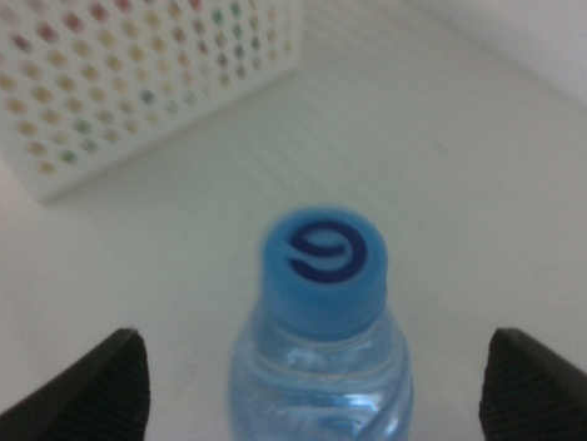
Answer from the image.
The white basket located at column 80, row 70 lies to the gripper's left.
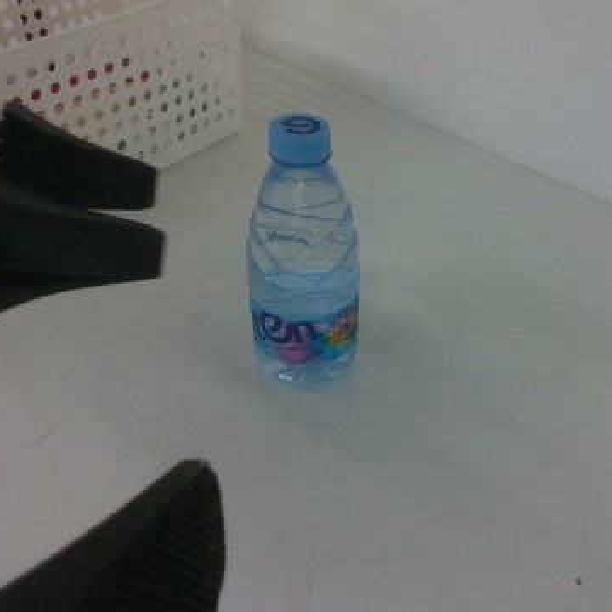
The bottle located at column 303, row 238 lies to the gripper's left.
